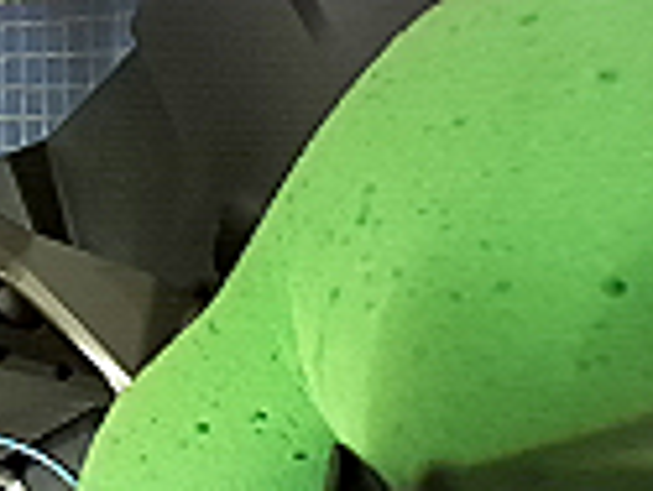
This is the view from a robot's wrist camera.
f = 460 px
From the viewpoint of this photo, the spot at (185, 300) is 28 cm away.
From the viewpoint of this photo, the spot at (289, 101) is 31 cm away.
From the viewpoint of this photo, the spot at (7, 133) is 75 cm away.
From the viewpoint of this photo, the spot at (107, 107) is 42 cm away.
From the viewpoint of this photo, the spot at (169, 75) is 34 cm away.
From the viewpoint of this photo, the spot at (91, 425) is 25 cm away.
